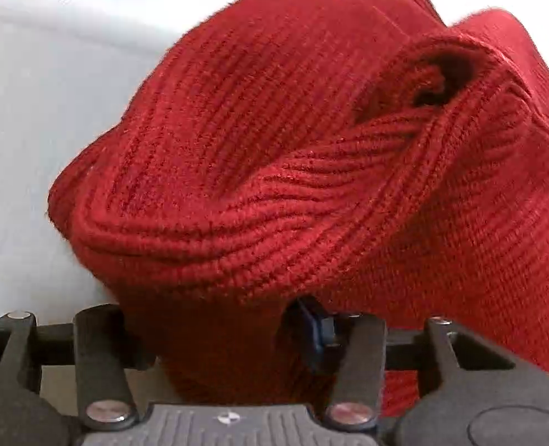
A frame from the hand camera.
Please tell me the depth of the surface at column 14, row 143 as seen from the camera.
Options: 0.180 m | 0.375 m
0.180 m
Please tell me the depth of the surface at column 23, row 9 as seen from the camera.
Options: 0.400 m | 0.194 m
0.194 m
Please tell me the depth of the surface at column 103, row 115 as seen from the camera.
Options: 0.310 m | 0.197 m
0.197 m
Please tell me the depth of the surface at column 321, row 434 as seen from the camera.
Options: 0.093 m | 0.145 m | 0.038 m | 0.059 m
0.059 m
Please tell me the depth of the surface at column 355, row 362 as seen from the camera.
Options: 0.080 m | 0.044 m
0.080 m
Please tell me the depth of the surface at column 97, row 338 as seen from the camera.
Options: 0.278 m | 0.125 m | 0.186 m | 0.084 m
0.084 m
